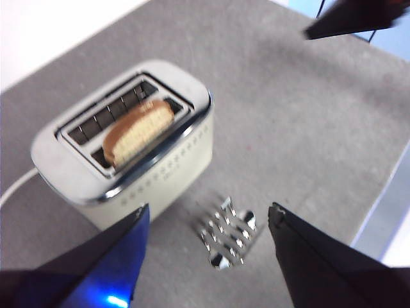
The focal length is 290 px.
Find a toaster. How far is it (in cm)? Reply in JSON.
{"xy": [149, 174], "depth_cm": 39.0}
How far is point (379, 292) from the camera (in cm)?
6.1
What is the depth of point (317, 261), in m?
0.09
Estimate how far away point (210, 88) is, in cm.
69.1
